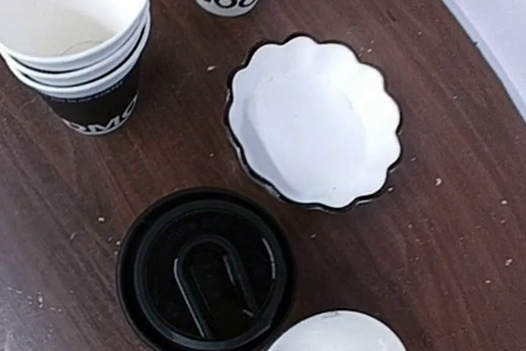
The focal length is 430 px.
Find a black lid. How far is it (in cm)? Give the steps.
Pixel: (205, 271)
Edges: (117, 277), (293, 277)
Size in pixels = 293 - 117 = 176 px
Actual size ≈ 8.4 cm
Distance = focal length * actual size / size in pixels = 430 * 8.4 / 176 = 20.5 cm
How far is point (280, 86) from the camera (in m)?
0.337
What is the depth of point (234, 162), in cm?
33.3
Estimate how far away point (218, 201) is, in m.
0.202
